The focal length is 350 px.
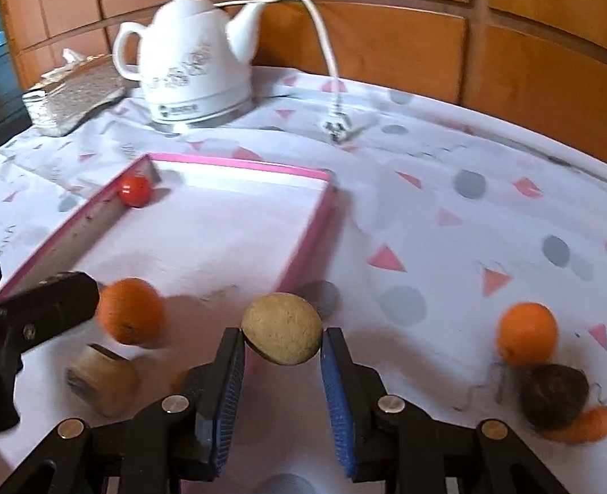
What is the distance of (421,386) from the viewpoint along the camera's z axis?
0.174 meters

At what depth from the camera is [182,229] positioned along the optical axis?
266 millimetres

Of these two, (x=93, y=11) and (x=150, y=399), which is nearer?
(x=150, y=399)

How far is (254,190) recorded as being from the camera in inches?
11.54

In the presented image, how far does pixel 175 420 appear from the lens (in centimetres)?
7.1

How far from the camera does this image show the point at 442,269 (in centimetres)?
23.8

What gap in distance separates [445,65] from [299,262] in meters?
0.341

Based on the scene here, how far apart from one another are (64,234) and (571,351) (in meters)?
0.392

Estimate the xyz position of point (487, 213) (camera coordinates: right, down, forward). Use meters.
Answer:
(0.164, -0.029, 0.280)

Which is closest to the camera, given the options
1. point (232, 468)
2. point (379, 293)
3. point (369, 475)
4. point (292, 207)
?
point (369, 475)

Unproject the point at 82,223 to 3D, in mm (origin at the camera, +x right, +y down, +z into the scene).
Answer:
(-184, -20, 250)

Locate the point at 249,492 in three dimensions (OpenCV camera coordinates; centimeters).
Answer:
(-2.3, 11.5, 13.3)

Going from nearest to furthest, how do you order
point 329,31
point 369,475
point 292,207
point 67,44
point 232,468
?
point 369,475
point 232,468
point 292,207
point 329,31
point 67,44

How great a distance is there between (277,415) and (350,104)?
1.275 feet

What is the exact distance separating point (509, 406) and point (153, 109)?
1.619 feet

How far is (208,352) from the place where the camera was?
187mm

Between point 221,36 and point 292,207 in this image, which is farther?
point 221,36

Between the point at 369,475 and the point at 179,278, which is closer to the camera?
the point at 369,475

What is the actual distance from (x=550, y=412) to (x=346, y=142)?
32.0cm

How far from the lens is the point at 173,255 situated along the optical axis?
0.245 metres

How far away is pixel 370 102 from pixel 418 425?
0.415m

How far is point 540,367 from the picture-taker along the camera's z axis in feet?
0.527

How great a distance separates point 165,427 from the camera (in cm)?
6.8
